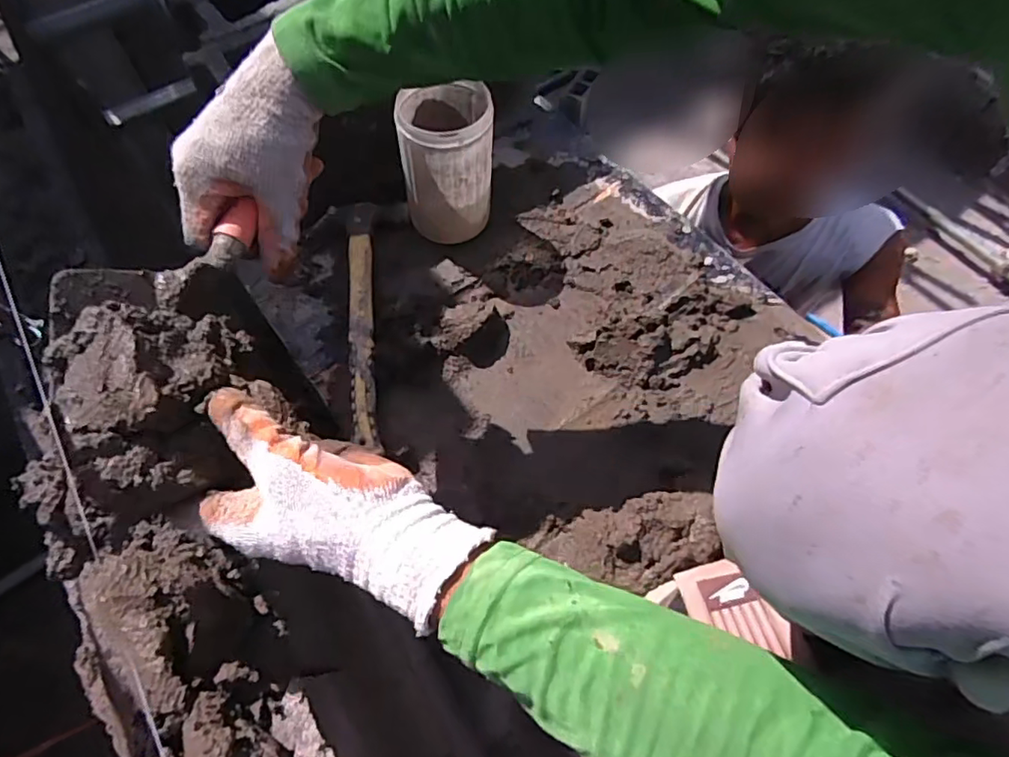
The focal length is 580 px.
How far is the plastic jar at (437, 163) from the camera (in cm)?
67.8
